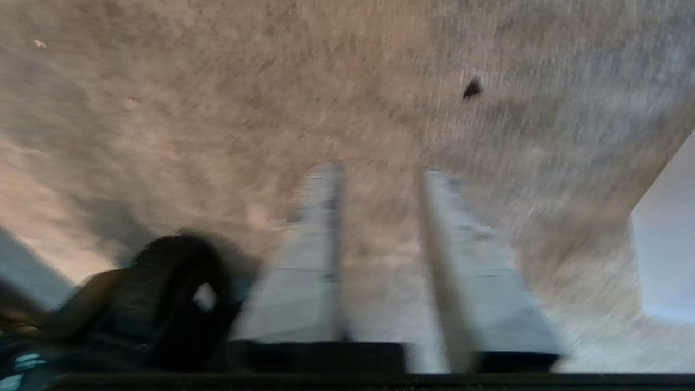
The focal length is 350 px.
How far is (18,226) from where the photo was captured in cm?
59.8

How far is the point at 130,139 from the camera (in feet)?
1.204

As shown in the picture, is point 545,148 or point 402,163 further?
point 402,163

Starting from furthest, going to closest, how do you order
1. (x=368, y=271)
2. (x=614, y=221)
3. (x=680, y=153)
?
(x=368, y=271) → (x=614, y=221) → (x=680, y=153)

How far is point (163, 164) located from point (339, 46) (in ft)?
0.814

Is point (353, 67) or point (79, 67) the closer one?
point (353, 67)

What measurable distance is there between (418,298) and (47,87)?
45.8cm

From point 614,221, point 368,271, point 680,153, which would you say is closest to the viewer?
point 680,153

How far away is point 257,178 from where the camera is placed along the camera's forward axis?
35.7cm

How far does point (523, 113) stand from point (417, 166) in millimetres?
89

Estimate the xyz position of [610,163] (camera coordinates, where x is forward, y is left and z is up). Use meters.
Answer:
(0.249, -0.188, 0.026)

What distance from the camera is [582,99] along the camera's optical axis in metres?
0.224

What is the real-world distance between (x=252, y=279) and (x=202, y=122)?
0.266 meters

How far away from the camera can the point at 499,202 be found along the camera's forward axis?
298 millimetres

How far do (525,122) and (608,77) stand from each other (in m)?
0.052

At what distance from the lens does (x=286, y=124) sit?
0.300 m

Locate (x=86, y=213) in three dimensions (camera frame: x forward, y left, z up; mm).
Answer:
(507, 382, -20)

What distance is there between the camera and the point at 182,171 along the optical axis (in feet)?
1.252

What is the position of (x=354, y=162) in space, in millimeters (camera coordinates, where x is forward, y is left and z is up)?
(309, -6, 33)

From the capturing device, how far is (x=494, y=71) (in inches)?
8.90

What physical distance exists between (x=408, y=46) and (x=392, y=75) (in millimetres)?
23

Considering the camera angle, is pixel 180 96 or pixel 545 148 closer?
pixel 545 148

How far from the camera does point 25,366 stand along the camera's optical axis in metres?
0.354
